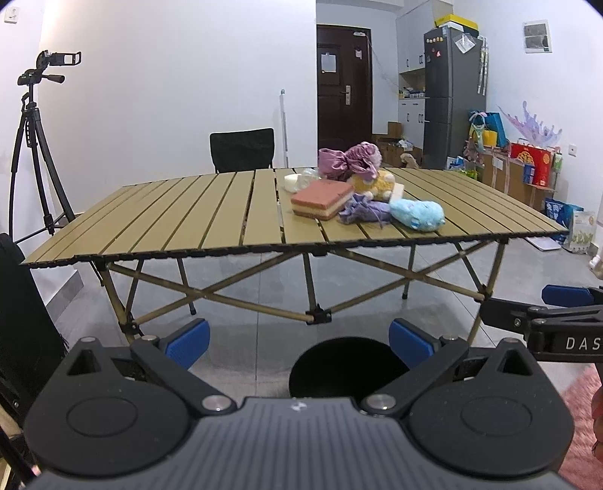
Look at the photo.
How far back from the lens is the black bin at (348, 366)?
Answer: 538 mm
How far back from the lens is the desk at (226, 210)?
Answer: 507 mm
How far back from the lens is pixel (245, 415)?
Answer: 54 mm
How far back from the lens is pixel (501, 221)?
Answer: 455 mm
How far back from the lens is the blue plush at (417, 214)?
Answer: 388 mm
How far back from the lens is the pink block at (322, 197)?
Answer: 448 mm
